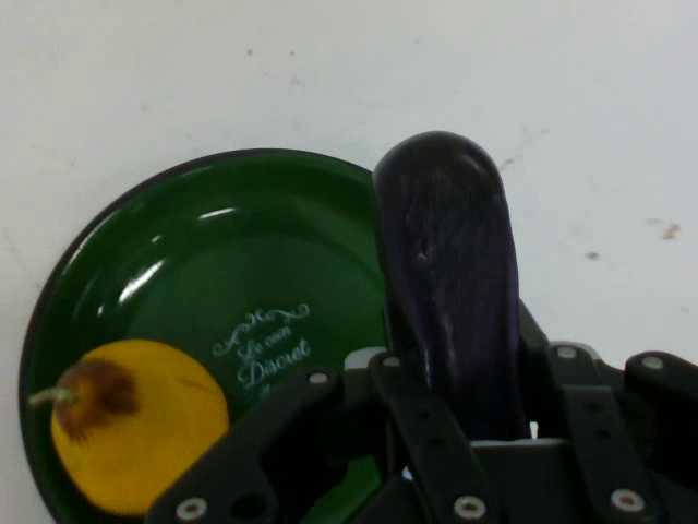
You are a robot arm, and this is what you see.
The photo places the brown stem near column 50, row 396 at a depth of 248 mm.
The photo places the point at column 668, row 68 at a depth of 396 mm.
The photo places the eggplant near column 454, row 283 at a depth of 161 mm.
The photo places the point at column 285, row 99 at a depth of 381 mm.
The photo places the point at column 548, row 205 at a depth of 369 mm.
